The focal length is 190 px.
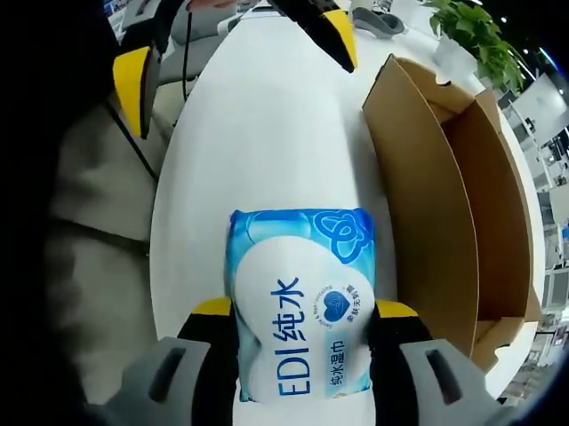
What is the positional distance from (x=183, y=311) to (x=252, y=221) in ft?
0.380

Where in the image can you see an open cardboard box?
[453, 204]

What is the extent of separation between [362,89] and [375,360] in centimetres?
29.7

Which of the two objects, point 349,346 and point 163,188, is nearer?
point 349,346

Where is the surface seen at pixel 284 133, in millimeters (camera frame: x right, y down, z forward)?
(-15, -85, 177)

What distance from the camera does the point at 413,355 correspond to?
4.5 centimetres

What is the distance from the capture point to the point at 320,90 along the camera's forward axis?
0.660ft

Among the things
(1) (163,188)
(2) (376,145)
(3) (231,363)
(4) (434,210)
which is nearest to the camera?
(3) (231,363)

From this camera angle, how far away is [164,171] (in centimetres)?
15.7

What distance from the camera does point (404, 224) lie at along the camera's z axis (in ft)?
0.464

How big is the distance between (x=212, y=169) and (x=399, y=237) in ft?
0.605

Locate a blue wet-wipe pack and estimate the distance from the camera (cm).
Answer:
(300, 297), 8.4 cm

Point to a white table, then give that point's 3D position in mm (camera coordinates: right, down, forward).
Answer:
[258,132], at (-42, -87, 175)

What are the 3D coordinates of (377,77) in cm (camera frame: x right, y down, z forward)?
(8.1, -14.6, 14.3)

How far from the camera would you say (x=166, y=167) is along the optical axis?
158 mm

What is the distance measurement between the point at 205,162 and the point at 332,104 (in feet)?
0.522

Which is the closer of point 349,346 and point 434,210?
point 349,346

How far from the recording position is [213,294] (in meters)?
0.135

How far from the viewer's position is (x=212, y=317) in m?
0.074

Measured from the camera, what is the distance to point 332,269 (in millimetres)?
90
